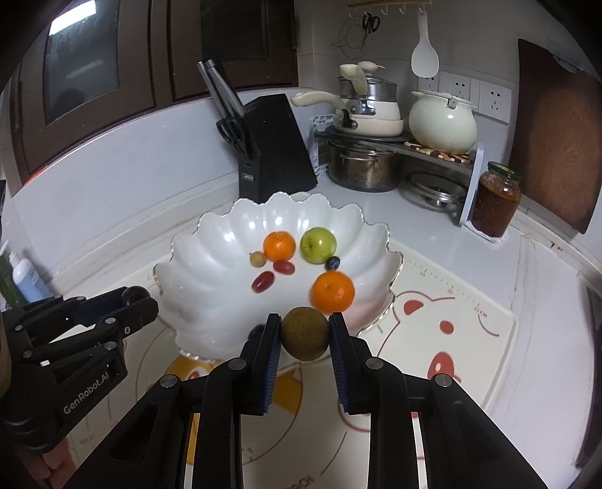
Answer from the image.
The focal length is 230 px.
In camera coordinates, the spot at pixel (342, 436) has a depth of 15.9 centimetres.
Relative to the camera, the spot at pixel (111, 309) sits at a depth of 12.7 centimetres.
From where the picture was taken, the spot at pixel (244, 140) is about 36.8 centimetres away.
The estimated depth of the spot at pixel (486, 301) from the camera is 25.5 centimetres.
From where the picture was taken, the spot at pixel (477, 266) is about 31.4 centimetres away.
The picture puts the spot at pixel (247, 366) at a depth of 7.4 centimetres.
